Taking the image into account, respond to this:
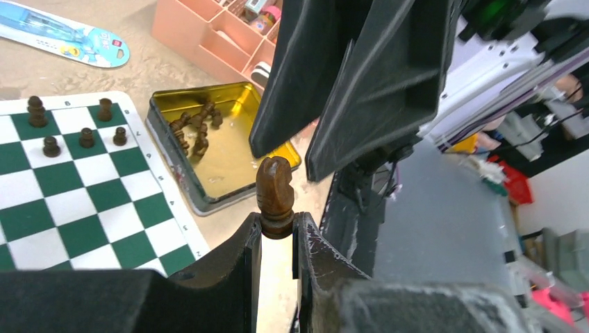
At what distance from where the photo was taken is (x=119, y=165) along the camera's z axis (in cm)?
37.0

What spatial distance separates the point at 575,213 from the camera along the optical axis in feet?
7.33

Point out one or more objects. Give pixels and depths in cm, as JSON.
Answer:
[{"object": "shiny gold rectangular tin", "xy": [236, 149], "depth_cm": 47.8}, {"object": "dark brown carved knight", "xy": [276, 195], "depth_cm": 12.3}, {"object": "flat blue packet", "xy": [59, 41], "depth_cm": 40.7}]

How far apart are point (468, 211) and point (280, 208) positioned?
0.78m

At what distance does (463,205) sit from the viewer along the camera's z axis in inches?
30.17

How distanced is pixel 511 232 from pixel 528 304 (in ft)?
0.75

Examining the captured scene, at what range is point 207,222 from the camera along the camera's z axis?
0.40 m

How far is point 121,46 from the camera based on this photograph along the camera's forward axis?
460 millimetres

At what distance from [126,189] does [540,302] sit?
90.8cm

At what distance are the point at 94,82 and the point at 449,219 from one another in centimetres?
73.9

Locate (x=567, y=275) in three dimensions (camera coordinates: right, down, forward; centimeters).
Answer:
(158.1, 62.2, 174.3)

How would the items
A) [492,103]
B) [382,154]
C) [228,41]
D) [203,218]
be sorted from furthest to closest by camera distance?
[492,103] > [382,154] > [228,41] > [203,218]

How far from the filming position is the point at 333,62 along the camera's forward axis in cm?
16.3

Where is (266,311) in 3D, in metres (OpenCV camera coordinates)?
(-0.042, 0.181, 0.378)

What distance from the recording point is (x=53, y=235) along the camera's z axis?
0.30 m

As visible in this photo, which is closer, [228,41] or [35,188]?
[35,188]

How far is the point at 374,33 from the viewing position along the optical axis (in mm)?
117

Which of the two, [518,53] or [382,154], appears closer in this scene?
[518,53]
